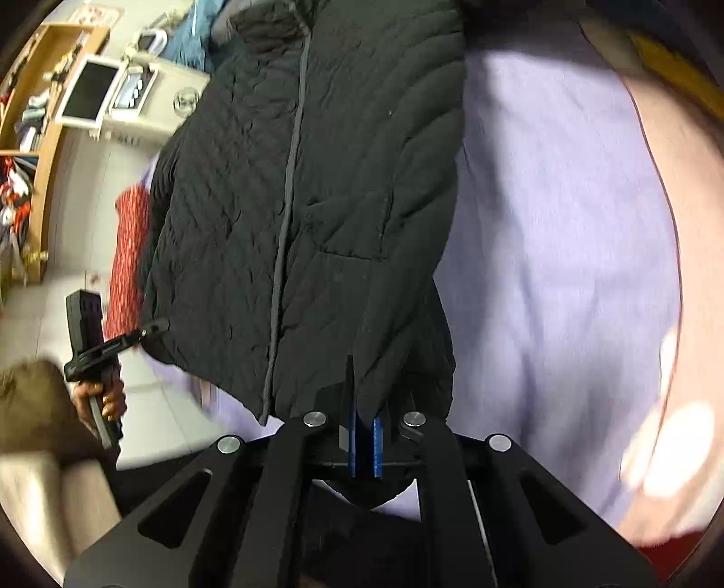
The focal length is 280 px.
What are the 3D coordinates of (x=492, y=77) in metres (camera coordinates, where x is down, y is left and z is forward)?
(-0.167, -0.102, 0.147)

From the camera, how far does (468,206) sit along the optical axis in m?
0.17

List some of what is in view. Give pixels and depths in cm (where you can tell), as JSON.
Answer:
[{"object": "jacket", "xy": [294, 180]}, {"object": "red patterned cloth", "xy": [129, 253], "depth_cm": 59.1}, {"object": "wooden shelf", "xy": [49, 137]}, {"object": "white appliance", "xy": [135, 86]}, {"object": "lilac sheet", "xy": [565, 225], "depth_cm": 13.1}]

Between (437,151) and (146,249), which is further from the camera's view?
(146,249)

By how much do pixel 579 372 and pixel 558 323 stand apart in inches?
1.35

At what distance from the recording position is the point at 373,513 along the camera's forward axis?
20.4 cm

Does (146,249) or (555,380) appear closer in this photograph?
(555,380)

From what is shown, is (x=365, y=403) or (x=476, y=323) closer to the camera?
(x=365, y=403)

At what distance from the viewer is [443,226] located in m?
0.10

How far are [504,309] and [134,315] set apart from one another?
0.89 metres

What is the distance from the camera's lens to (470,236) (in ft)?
0.55

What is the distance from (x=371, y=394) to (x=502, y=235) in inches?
5.17

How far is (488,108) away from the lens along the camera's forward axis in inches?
6.07

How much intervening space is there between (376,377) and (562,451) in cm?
15.2

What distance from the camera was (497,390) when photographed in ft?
0.51

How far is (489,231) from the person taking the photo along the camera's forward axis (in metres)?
0.16

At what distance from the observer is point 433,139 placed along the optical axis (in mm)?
96

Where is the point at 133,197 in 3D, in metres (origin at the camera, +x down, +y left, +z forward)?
(-0.280, 0.663, 0.576)
